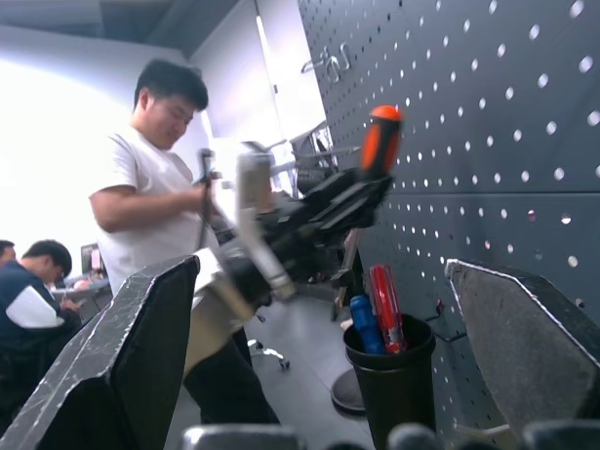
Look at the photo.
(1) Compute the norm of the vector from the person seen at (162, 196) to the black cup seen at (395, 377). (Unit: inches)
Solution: 30.6 in.
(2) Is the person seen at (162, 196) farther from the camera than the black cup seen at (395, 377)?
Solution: Yes.
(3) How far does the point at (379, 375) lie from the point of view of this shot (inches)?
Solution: 13.6 in.
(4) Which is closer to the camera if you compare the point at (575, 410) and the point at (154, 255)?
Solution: The point at (575, 410).
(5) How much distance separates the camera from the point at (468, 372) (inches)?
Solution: 14.7 in.
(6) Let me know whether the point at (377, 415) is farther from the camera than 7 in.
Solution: Yes.
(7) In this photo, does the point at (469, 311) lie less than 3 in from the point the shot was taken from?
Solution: No.
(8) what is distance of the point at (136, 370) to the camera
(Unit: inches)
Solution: 2.5 in.
